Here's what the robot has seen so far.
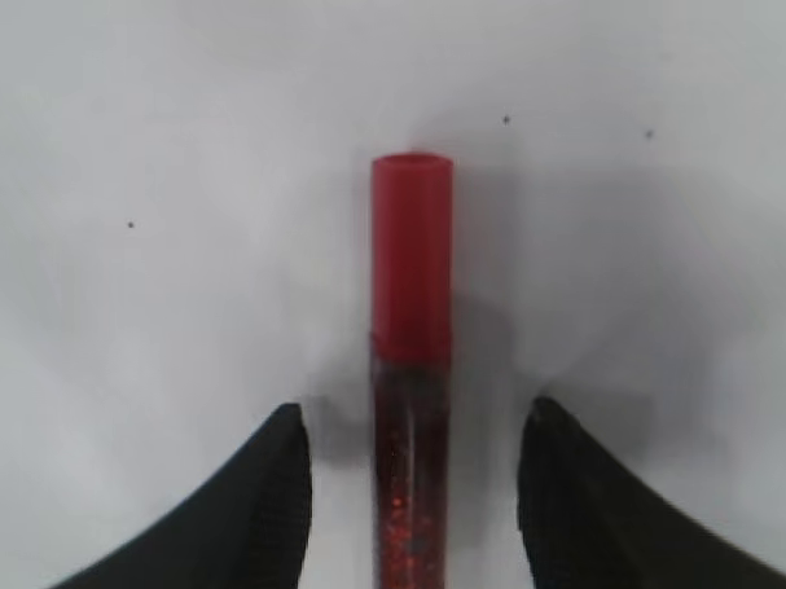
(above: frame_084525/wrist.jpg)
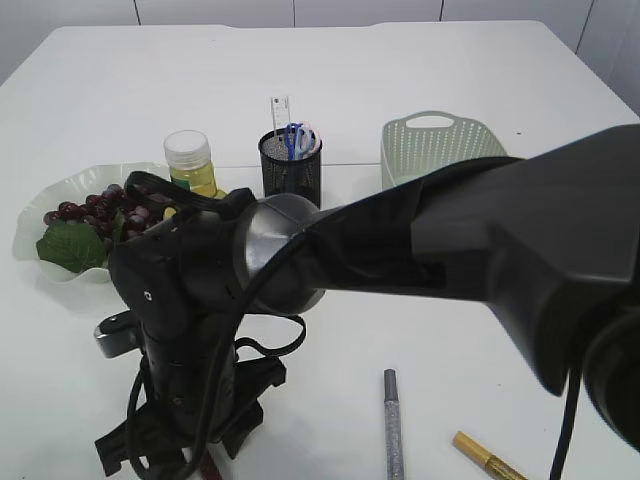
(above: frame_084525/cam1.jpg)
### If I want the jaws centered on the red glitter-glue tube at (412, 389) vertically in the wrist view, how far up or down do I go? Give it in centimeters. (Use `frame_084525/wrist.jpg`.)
Up: 1.5 cm

